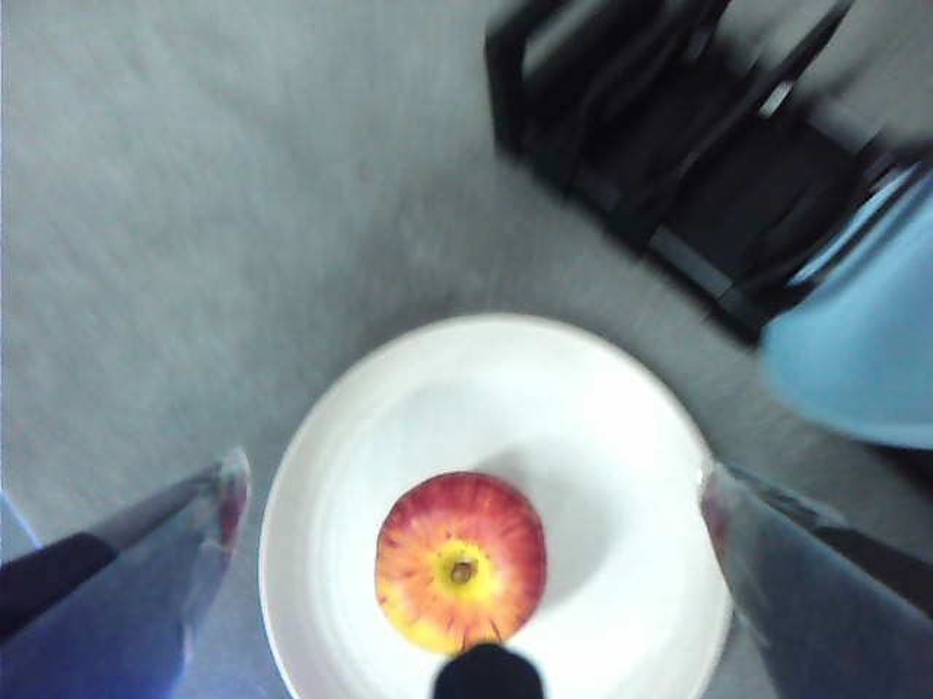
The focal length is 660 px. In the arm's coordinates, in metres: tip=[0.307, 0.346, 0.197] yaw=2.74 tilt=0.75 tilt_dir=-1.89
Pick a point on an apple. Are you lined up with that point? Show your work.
Apple: at (459, 559)
Where the gripper would land if it went straight down: (497, 531)
Error right in the image ≈ -0.014 m
Error up in the image ≈ -0.009 m
Image right, in the arm's axes = (cos(yaw), sin(yaw)) = (cos(2.74), sin(2.74)) = (-0.920, 0.391)
Image up, in the arm's axes = (-sin(yaw), cos(yaw)) = (-0.391, -0.920)
Move = error right × image right + error up × image up = -0.014 × (-0.920, 0.391) + (-0.009) × (-0.391, -0.920) = (0.016, 0.003) m
Goal = tip + move = (0.307, 0.346) + (0.016, 0.003) = (0.323, 0.349) m
Length of the move = √(0.016² + 0.003²) = 0.016 m
Lined up (within 0.02 m)? 0.016 < 0.02, so yes
